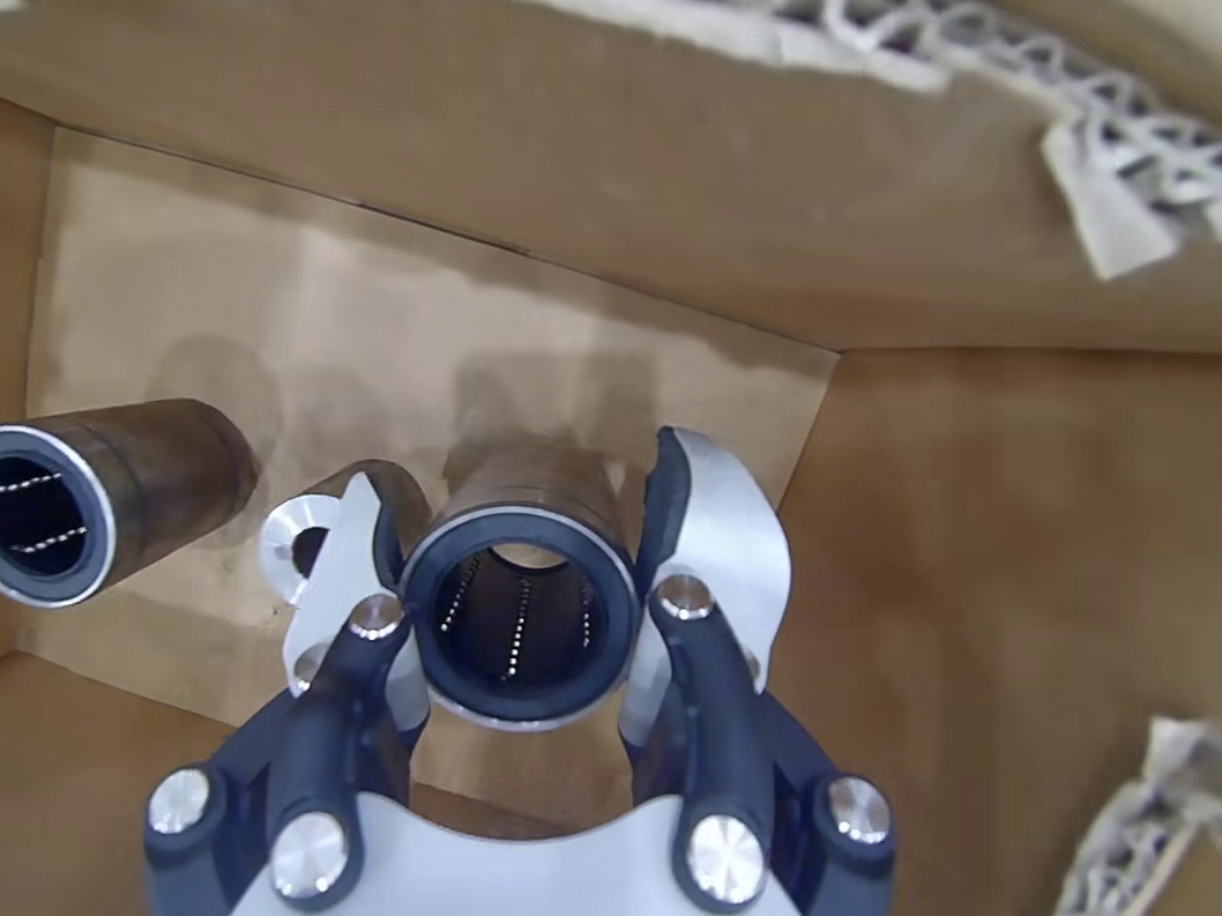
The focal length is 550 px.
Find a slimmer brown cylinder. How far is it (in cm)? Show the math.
Position in the image: (30, 513)
Opposite edges: (87, 410), (119, 580)
Span in the image = sqrt((119 - 87)**2 + (580 - 410)**2) = 173 px
Actual span ~ 4.9 cm
Depth = focal length * actual span / span in the image = 550 * 4.9 / 173 = 15.6 cm
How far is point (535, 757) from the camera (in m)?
0.225
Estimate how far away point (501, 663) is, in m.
0.105
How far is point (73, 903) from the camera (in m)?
0.149
